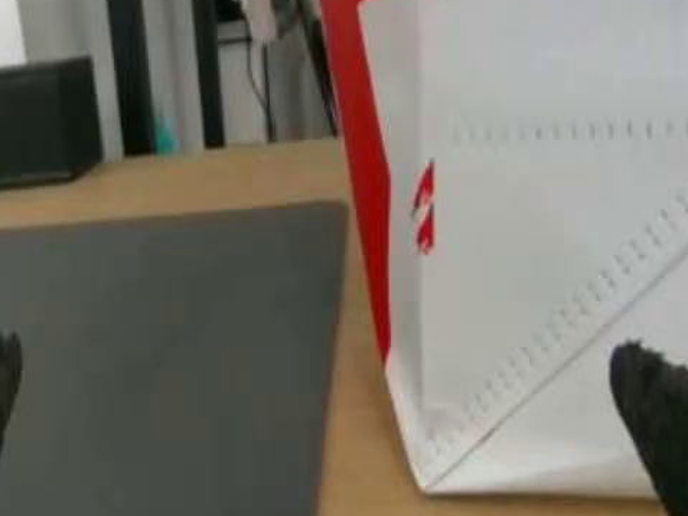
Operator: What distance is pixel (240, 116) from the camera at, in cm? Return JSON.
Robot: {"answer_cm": 202}
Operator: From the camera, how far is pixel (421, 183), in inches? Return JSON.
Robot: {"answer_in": 9}
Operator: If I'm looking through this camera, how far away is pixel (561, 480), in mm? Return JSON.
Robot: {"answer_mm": 236}
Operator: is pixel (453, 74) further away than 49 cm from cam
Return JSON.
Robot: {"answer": false}
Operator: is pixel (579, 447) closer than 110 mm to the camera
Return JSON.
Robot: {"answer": false}
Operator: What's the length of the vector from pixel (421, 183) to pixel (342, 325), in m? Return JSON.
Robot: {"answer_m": 0.17}
